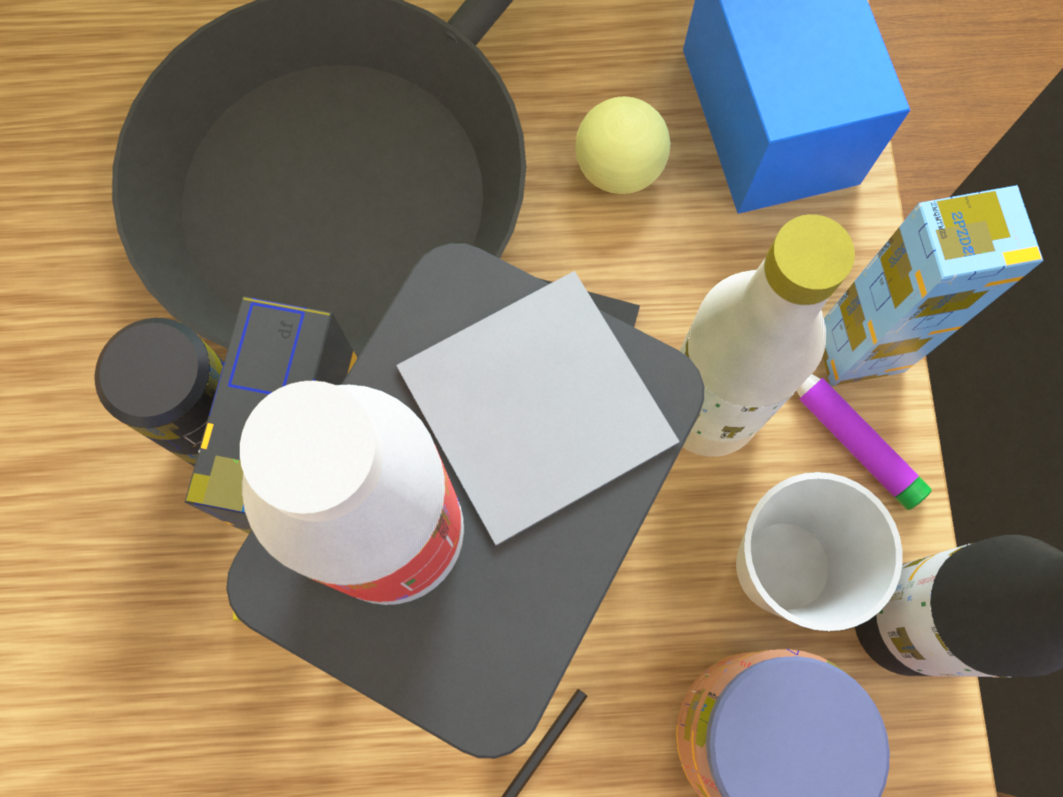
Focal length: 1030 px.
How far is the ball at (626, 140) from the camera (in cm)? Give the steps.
True span ≈ 5.5 cm
Opposite edges: (588, 179), (656, 111)
Span in pixels = √((656 − 588)² + (179 − 111)²) = 96 px
Distance = focal length × true span / span in pixels = 1030 × 5.5 / 96 = 59.0 cm
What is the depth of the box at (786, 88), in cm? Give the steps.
True span ≈ 11.5 cm
Opposite edges: (705, 116), (888, 55)
Span in pixels = √((888 − 705)² + (116 − 55)²) = 193 px
Distance = focal length × true span / span in pixels = 1030 × 11.5 / 193 = 61.4 cm
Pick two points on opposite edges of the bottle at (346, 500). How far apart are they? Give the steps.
True span ≈ 5.0 cm
Opposite edges: (313, 579), (391, 397)
Span in pixels = √((391 − 313)² + (579 − 397)²) = 198 px
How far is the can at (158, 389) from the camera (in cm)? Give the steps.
True span ≈ 5.2 cm
Opposite edges: (134, 430), (194, 332)
Span in pixels = √((194 − 134)² + (430 − 332)²) = 115 px
Distance = focal length × true span / span in pixels = 1030 × 5.2 / 115 = 46.6 cm
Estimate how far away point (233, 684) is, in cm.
56.6
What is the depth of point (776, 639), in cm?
57.2
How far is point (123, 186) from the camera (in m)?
0.598
